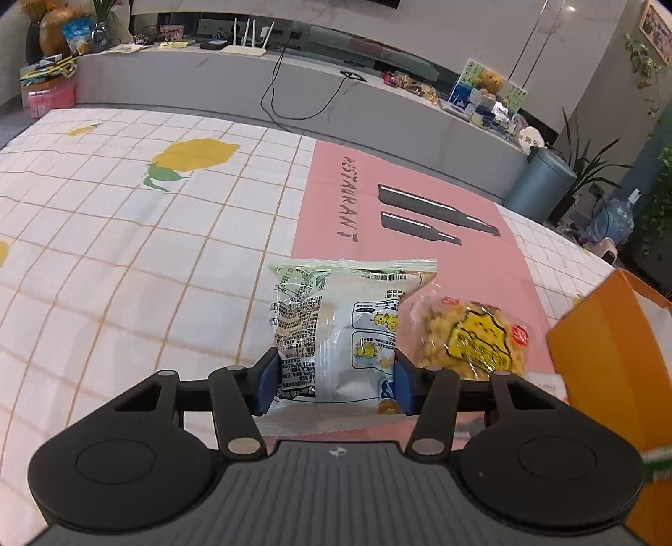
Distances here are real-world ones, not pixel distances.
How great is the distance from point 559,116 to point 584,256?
1463mm

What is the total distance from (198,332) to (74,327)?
0.091 metres

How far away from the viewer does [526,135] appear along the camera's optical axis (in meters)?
1.240

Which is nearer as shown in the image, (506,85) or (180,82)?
(180,82)

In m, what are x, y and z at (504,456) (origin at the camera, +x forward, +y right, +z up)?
(0.051, 0.035, -0.037)

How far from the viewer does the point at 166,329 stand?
0.176 metres

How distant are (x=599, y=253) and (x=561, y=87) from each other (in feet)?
3.053

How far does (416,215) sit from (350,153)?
0.428 feet

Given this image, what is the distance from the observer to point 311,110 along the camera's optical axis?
1210 millimetres

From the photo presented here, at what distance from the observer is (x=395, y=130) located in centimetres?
126.0

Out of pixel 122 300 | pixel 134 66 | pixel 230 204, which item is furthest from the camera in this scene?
pixel 134 66

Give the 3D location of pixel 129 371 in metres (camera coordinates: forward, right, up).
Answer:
(0.150, -0.123, -0.054)

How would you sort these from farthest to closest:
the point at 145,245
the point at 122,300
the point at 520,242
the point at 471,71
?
the point at 471,71, the point at 520,242, the point at 145,245, the point at 122,300

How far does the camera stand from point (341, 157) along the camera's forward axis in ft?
1.222

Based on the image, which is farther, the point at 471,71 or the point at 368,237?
the point at 471,71

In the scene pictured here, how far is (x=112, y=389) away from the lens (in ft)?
0.457

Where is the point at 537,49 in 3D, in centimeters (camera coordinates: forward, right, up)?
(101.2, 102.3, 118.5)

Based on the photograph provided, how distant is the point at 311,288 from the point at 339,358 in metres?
0.034

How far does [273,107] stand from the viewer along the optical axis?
120.0 centimetres

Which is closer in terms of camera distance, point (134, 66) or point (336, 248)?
point (336, 248)

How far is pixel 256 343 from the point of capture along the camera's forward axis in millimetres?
190

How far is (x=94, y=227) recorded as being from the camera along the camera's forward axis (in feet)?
0.664

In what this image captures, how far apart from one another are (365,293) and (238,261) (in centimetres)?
12.6
